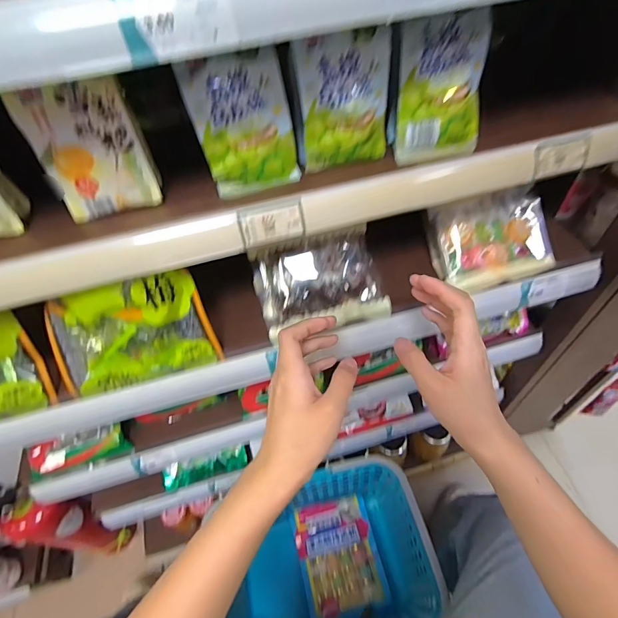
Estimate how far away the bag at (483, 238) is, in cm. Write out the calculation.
Endpoints: (430, 254), (546, 226)
Actual size ≈ 16.3 cm
Size in the image = √((546 - 430)² + (254 - 226)²) = 119 px
Focal length ≈ 380 px
Depth = focal length × actual size / size in the image = 380 × 16.3 / 119 = 52.1 cm
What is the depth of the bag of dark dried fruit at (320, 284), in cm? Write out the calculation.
Endpoints: (256, 296), (375, 267)
Actual size ≈ 15.1 cm
Size in the image = √((375 - 256)² + (296 - 267)²) = 122 px
Depth = focal length × actual size / size in the image = 380 × 15.1 / 122 = 47.0 cm
